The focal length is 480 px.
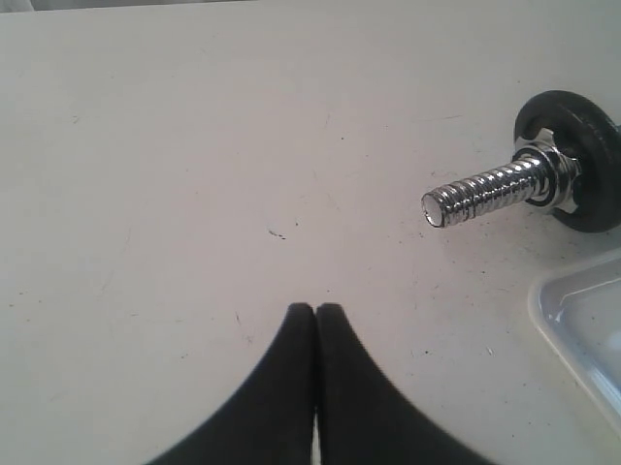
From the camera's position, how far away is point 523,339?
252 mm

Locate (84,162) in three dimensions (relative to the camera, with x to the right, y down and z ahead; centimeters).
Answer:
(-18.0, -3.9, 38.7)

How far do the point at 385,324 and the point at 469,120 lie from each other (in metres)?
0.221

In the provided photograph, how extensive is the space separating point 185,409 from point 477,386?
0.142 metres

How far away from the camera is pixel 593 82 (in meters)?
0.444

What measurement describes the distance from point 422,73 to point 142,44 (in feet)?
1.065

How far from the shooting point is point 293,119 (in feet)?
1.387

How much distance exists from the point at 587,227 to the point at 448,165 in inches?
4.28

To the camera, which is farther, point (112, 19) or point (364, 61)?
point (112, 19)

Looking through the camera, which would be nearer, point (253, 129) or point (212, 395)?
point (212, 395)

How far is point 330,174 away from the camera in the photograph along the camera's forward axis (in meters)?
0.359

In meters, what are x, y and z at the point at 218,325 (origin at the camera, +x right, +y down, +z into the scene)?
(-0.050, 0.063, 0.266)

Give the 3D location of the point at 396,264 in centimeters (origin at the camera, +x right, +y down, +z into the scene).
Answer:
(5.3, 3.3, 29.1)

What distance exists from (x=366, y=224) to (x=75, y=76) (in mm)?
374

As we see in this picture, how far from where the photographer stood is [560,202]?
0.278m

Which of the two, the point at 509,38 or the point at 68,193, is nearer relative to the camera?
the point at 68,193

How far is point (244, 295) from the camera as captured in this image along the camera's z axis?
10.99 inches

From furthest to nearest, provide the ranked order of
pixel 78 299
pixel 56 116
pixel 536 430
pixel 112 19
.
pixel 112 19, pixel 56 116, pixel 78 299, pixel 536 430

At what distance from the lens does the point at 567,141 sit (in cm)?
26.6

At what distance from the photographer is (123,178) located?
36.9 centimetres

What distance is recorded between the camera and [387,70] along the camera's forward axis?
19.14 inches

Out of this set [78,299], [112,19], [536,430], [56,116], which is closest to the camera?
[536,430]

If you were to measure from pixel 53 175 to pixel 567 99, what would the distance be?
36.0 cm
